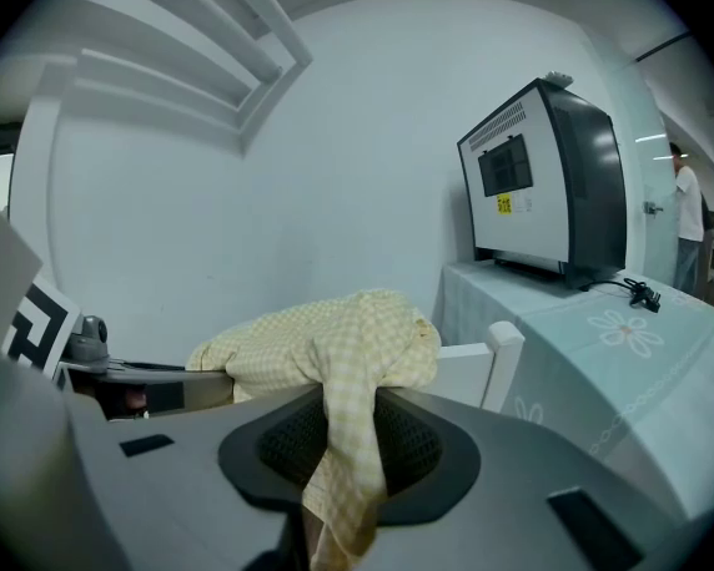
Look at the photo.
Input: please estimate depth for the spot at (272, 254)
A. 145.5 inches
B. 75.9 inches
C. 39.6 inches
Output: C. 39.6 inches
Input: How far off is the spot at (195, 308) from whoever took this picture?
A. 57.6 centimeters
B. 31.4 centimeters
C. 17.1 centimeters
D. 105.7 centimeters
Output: A. 57.6 centimeters
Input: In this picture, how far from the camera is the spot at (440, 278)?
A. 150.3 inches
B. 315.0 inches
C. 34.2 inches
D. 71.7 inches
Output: C. 34.2 inches
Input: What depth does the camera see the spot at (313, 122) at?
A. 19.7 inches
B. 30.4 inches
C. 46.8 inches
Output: B. 30.4 inches
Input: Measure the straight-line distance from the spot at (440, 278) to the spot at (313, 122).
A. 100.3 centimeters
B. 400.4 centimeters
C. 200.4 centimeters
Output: A. 100.3 centimeters
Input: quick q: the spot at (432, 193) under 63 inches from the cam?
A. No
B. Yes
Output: B. Yes
